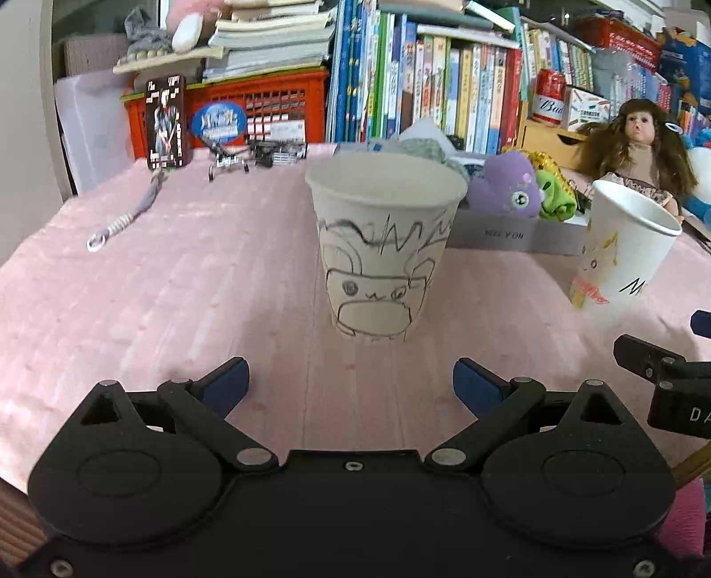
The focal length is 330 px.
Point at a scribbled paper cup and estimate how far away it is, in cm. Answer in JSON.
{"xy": [385, 249], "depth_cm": 13.8}
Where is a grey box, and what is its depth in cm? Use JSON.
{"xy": [507, 231], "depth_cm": 25.5}
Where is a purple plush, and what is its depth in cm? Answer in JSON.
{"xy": [505, 185], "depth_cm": 26.6}
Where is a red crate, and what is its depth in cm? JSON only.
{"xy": [249, 107], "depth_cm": 48.9}
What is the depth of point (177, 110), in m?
0.430
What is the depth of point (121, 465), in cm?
4.6
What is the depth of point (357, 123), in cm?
53.4
